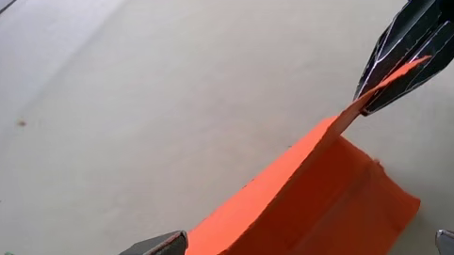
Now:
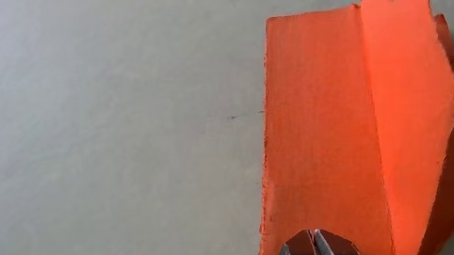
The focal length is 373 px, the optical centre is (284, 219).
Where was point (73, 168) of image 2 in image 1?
[193, 160]
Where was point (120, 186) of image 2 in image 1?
[220, 179]
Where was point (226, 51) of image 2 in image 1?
[297, 113]
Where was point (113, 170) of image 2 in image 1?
[217, 168]
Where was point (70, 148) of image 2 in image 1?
[192, 146]
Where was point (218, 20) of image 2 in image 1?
[295, 89]
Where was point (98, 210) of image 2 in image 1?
[206, 189]
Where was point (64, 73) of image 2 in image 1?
[192, 96]
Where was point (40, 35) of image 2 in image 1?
[179, 64]
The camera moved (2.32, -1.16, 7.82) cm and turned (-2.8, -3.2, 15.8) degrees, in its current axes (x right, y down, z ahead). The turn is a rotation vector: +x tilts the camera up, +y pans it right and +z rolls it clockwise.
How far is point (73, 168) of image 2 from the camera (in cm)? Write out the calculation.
Same point in image 1: (193, 160)
Lens distortion: small
Corrected for the turn = (193, 160) rotated by (2.8, 3.2, -15.8) degrees = (199, 166)
Disparity in x = 199 - 73 = 126 px
Pixels from centre = 199 - 284 = -85 px
Depth = (focal length · move right - pixels from centre · move ahead) / disparity = (373 · 2.32 - (-85) · 7.82) / 126 = (865.36 - (-664.7)) / 126 = 1530.06 / 126 = 12.1 cm
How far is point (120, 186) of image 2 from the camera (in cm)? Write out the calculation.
Same point in image 1: (220, 179)
Lens distortion: small
Corrected for the turn = (220, 179) rotated by (2.8, 3.2, -15.8) degrees = (230, 177)
Disparity in x = 230 - 120 = 110 px
Pixels from centre = 230 - 284 = -54 px
Depth = (focal length · move right - pixels from centre · move ahead) / disparity = (373 · 2.32 - (-54) · 7.82) / 110 = (865.36 - (-422.28)) / 110 = 1287.64 / 110 = 11.7 cm
